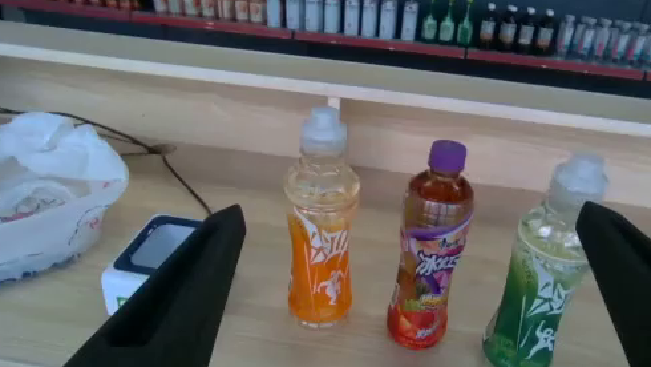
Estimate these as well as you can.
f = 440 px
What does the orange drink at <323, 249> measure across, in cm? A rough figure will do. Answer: 5 centimeters
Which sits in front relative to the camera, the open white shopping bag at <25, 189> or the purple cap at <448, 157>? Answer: the purple cap
